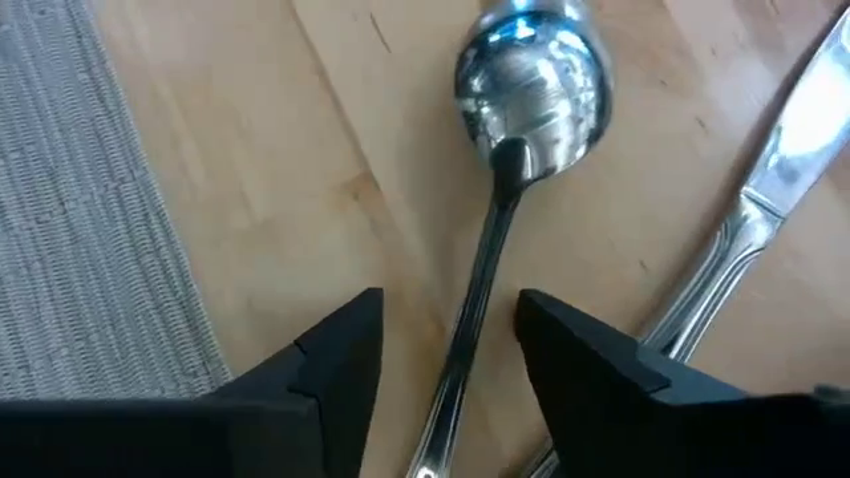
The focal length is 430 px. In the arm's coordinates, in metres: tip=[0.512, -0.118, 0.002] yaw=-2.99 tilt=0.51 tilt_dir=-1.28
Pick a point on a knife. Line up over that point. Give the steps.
Knife: pixel (744, 227)
Where the gripper would land: (466, 313)
Error right in the picture ≈ 0.070 m
Error up in the picture ≈ 0.022 m
Picture right, in the arm's axes = (cos(yaw), sin(yaw)) = (cos(-2.99), sin(-2.99)) = (-0.989, -0.151)
Picture up, in the arm's axes = (-sin(yaw), cos(yaw)) = (0.151, -0.989)
Move = error right × picture right + error up × picture up = 0.070 × (-0.989, -0.151) + 0.022 × (0.151, -0.989) = (-0.066, -0.032) m
Target = tip + move = (0.512, -0.118) + (-0.066, -0.032) = (0.446, -0.150) m
Distance to move = √((-0.066)² + (-0.032)²) = 0.073 m
Lined up before the move (within 0.02 m)? 0.073 ≥ 0.02, so no
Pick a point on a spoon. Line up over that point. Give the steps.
Spoon: pixel (533, 80)
Where the gripper would land: (466, 313)
Error right in the picture ≈ 0.014 m
Error up in the picture ≈ 0.052 m
Picture right, in the arm's axes = (cos(yaw), sin(yaw)) = (cos(-2.99), sin(-2.99)) = (-0.989, -0.151)
Picture up, in the arm's axes = (-sin(yaw), cos(yaw)) = (0.151, -0.989)
Move = error right × picture right + error up × picture up = 0.014 × (-0.989, -0.151) + 0.052 × (0.151, -0.989) = (-0.006, -0.054) m
Target = tip + move = (0.512, -0.118) + (-0.006, -0.054) = (0.506, -0.172) m
Distance to move = √((-0.006)² + (-0.054)²) = 0.054 m
Lined up before the move (within 0.02 m)? 0.054 ≥ 0.02, so no
